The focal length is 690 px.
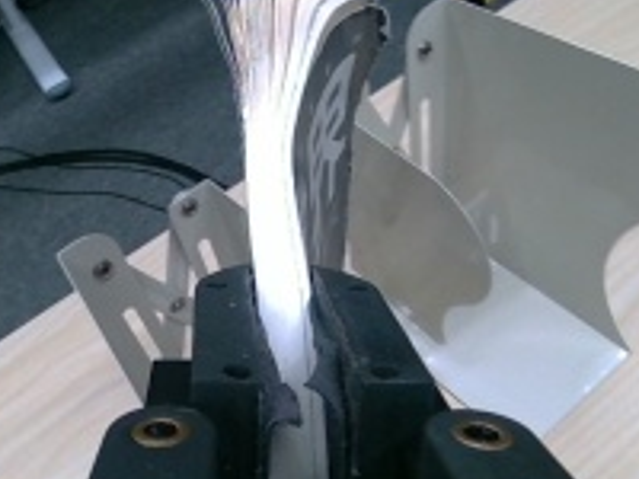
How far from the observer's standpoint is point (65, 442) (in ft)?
1.33

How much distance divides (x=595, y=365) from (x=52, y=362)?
0.33m

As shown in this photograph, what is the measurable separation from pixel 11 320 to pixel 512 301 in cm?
113.2

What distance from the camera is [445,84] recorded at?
1.235 feet

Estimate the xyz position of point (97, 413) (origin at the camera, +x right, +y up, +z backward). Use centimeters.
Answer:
(-14.0, -11.0, -41.5)

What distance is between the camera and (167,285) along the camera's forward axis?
0.33 m

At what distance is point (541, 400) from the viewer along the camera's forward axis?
0.39 m

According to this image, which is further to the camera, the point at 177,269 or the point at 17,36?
the point at 17,36

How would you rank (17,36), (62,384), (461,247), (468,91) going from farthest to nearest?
(17,36)
(62,384)
(468,91)
(461,247)

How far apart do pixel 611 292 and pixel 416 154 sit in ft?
0.46

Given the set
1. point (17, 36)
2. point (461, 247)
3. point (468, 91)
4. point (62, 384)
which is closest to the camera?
point (461, 247)

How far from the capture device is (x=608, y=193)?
342mm

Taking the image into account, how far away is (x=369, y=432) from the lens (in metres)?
0.08

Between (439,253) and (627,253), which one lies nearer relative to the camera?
(439,253)

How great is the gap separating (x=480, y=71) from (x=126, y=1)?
6.037 feet

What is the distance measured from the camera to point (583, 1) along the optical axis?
23.52 inches

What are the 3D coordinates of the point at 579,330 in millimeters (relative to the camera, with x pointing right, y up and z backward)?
(144, -52, -412)

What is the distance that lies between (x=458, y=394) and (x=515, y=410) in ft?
0.10

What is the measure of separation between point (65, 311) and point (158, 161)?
1.10 meters

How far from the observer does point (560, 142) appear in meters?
0.35

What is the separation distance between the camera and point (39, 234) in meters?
1.44

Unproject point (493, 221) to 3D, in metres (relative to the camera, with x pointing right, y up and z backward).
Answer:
(0.099, 0.009, -0.426)

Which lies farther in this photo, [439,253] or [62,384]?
[62,384]
